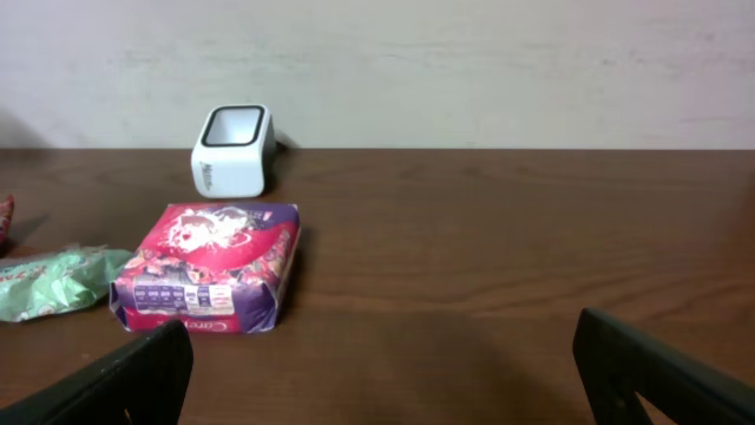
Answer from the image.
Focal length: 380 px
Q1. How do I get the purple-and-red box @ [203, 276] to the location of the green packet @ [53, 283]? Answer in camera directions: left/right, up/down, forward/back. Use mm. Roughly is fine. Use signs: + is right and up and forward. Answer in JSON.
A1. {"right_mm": -132, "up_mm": -10, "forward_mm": 24}

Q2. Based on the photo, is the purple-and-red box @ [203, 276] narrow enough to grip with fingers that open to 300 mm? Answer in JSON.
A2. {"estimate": true}

